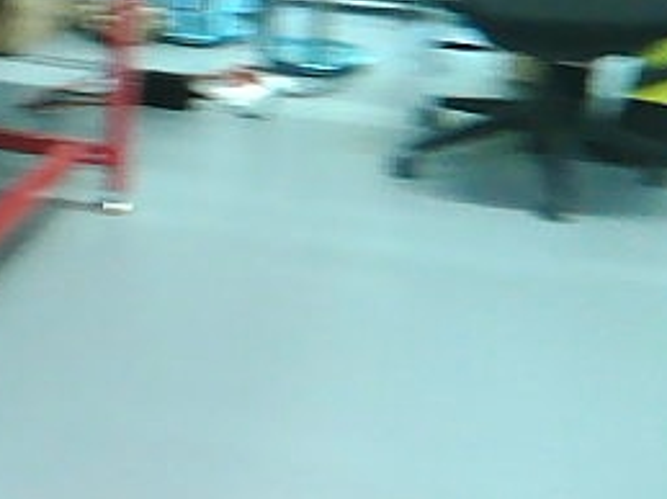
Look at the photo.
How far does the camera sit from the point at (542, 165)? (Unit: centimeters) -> Approx. 323.2 centimeters
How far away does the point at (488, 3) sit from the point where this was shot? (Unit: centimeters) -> Approx. 279.4 centimeters
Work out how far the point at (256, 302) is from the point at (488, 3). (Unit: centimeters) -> Approx. 86.8 centimeters
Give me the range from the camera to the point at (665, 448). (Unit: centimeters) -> Approx. 206.5 centimeters
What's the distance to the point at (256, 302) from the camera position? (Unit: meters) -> Approx. 2.411 meters
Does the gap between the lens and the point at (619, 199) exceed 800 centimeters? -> No
